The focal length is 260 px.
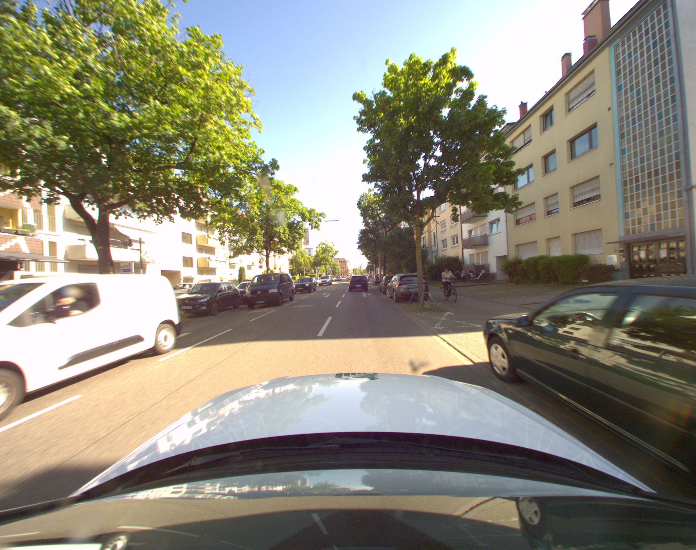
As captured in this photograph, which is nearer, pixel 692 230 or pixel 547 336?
pixel 547 336

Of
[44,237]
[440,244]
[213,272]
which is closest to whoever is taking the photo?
[44,237]

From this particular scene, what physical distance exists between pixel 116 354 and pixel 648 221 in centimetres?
1879

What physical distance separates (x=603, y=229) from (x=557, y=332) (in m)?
15.7

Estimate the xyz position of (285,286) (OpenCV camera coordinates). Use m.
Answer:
(-4.17, 0.81, 16.18)

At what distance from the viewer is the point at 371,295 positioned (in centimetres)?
1961

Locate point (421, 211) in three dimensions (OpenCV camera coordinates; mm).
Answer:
(3155, -2830, 11984)

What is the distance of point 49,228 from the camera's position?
1676 centimetres

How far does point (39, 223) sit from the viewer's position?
56.4ft

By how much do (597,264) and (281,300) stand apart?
16.5 meters

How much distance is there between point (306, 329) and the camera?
7503 mm

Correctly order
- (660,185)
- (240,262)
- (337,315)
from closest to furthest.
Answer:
(337,315) < (660,185) < (240,262)

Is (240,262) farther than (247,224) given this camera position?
Yes

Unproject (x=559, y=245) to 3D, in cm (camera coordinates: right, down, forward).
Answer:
(1326, -175, 1671)

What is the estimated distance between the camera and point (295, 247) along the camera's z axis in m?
23.8

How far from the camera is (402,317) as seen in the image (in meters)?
9.17

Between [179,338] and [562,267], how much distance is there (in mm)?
18475

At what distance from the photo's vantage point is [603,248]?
44.9 ft

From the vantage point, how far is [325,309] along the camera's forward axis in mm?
11936

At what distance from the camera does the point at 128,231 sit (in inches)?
816

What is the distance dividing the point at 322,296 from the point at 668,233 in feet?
56.7

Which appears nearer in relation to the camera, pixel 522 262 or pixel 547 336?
pixel 547 336

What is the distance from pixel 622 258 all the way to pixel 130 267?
33.5m
